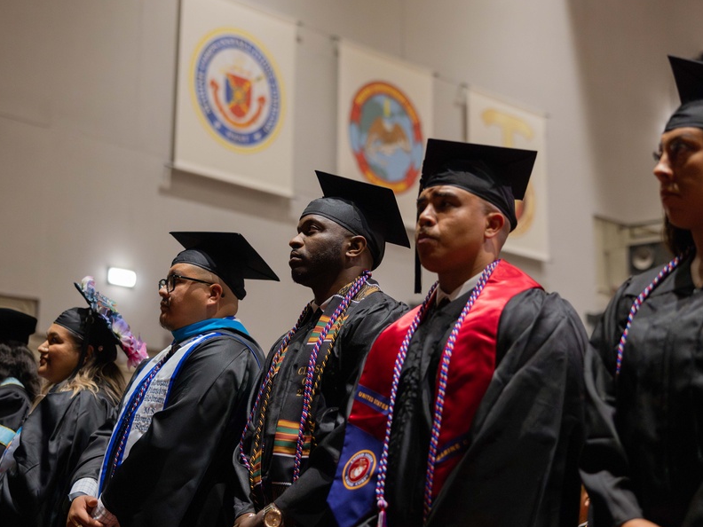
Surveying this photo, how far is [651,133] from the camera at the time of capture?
1316 cm

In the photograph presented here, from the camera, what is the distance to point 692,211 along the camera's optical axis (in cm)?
236

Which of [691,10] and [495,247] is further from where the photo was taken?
[691,10]

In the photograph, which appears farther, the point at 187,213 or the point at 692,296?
the point at 187,213

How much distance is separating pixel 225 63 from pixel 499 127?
348 centimetres

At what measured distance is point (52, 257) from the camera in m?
7.75

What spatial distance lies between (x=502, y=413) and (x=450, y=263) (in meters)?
0.59

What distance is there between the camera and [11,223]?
758 cm

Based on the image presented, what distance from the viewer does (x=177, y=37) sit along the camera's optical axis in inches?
348

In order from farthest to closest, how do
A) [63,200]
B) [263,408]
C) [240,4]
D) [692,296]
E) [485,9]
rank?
[485,9] > [240,4] > [63,200] > [263,408] > [692,296]

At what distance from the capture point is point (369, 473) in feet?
9.02

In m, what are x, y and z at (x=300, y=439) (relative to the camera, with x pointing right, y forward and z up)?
(-0.17, 3.37, -0.57)

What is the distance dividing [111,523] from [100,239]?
14.6 feet

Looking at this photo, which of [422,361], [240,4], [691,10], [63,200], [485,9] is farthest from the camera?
[691,10]

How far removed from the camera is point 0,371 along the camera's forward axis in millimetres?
5360

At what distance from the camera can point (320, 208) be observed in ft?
12.8

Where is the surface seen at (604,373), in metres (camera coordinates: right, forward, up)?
(0.57, 2.38, -0.25)

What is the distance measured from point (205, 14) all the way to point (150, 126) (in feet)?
4.01

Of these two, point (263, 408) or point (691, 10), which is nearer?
point (263, 408)

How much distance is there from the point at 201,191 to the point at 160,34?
4.51ft

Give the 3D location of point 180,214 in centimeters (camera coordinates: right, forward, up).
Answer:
(-141, 853, 41)

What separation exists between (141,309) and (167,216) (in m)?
0.81

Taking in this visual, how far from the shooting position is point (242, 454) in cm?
371
